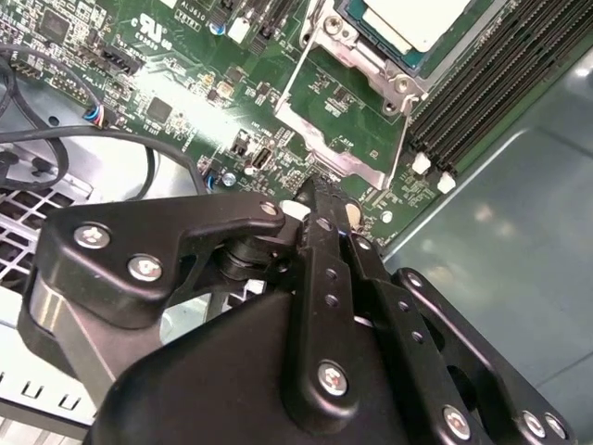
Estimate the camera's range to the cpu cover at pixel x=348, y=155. approx. 21.2 centimeters
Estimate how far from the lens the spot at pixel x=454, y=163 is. approx. 21.2 centimeters
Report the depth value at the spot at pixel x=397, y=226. approx. 23.9 centimeters
